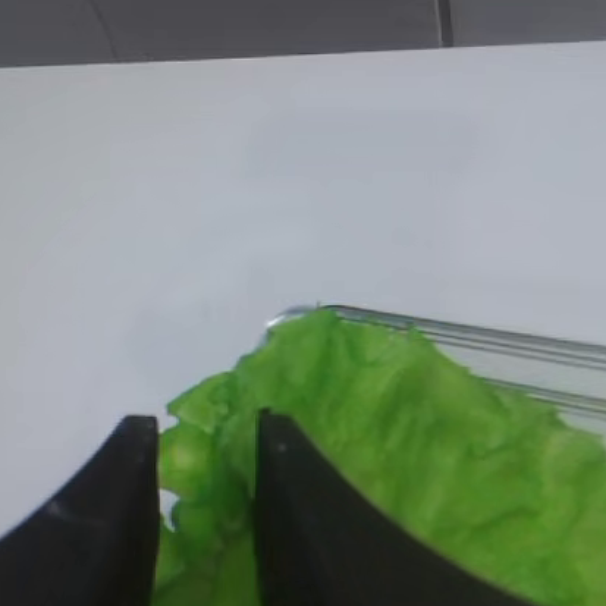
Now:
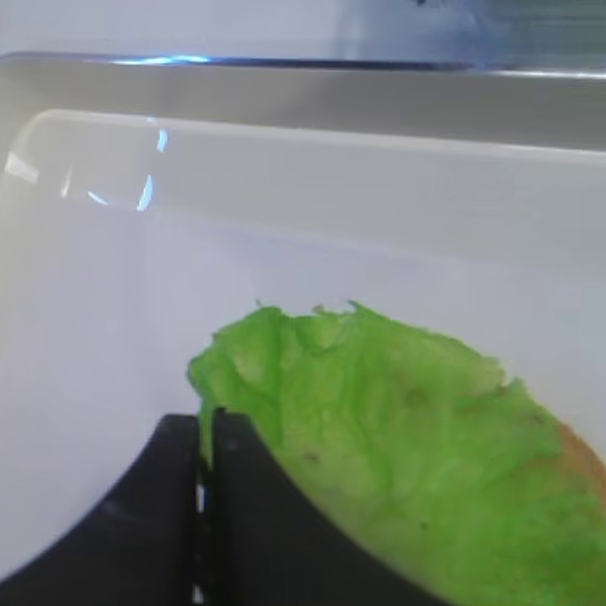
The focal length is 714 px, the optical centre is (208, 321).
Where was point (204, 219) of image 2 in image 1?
out of view
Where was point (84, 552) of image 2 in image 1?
on the gripper
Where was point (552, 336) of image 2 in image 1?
out of view
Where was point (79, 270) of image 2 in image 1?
out of view
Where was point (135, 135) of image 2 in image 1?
out of view
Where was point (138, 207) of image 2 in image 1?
out of view
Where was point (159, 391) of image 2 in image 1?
out of view
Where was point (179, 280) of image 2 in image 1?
out of view
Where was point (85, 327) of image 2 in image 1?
out of view
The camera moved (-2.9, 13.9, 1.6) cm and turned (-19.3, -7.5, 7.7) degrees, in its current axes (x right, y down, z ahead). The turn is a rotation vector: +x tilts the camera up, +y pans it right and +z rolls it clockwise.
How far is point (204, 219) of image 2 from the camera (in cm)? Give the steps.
Match in image 1: out of view, so can't triangulate
Estimated depth ≈ 23.7 cm
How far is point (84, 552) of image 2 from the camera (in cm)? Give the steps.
Match in image 1: it moves with the camera, so can't triangulate
Estimated depth ≈ 7.4 cm
